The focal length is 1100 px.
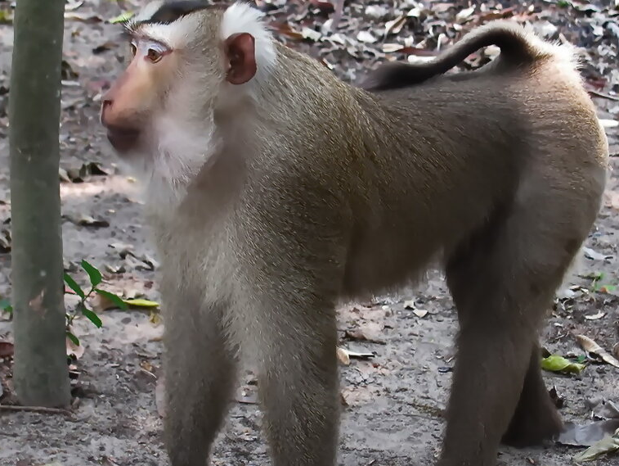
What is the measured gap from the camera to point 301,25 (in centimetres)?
865

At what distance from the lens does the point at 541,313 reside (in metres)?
3.99

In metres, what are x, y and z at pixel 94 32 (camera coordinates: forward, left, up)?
(8.24, 1.61, 1.50)

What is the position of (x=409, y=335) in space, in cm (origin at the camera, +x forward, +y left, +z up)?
(532, -48, -50)

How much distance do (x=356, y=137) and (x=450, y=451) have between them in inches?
47.0

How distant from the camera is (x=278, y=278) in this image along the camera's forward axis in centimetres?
335

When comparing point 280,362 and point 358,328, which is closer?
point 280,362

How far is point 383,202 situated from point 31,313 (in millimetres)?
1362

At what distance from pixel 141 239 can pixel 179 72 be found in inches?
101

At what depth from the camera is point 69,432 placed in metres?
4.06

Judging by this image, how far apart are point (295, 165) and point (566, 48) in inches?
63.3

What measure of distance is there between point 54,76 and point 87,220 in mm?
2015

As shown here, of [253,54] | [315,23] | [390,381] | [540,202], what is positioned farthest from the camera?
[315,23]

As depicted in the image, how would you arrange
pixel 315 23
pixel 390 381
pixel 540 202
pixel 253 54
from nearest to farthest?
pixel 253 54 < pixel 540 202 < pixel 390 381 < pixel 315 23

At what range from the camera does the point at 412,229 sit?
3833 millimetres

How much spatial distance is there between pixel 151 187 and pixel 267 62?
0.53 metres

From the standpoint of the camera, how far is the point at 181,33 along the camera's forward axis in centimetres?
328

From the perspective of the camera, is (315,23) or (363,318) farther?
(315,23)

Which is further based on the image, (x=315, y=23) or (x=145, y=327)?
(x=315, y=23)

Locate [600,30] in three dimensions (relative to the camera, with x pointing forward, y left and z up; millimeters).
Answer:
(8793, -2345, 1627)

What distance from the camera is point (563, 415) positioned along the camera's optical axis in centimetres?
464

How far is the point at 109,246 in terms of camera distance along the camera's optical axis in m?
5.62

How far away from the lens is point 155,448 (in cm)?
414
